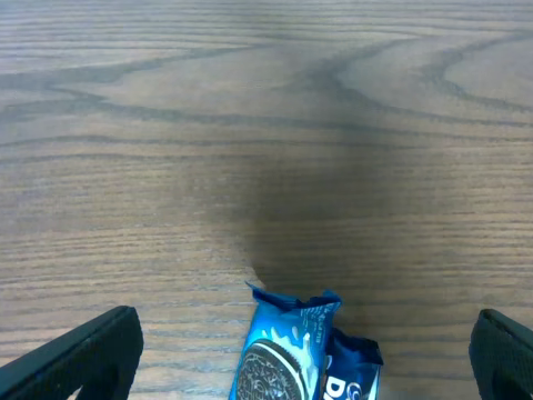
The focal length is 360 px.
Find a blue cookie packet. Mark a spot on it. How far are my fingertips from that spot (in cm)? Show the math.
Where the fingertips would meet: at (300, 328), depth: about 9.5 cm
Blue cookie packet: at (282, 360), depth: about 17.8 cm
Forward = object depth - fingertip depth = 17.8 - 9.5 = 8.3 cm
Right of the fingertips: about -1.0 cm
Down from the fingertips: about 4.5 cm
Total distance = sqrt(forward^2 + right^2 + down^2) = sqrt(8.3^2 + (-1.0)^2 + 4.5^2) = 9.5 cm
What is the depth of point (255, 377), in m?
0.18
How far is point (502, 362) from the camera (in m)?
0.08
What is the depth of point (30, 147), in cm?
26.3
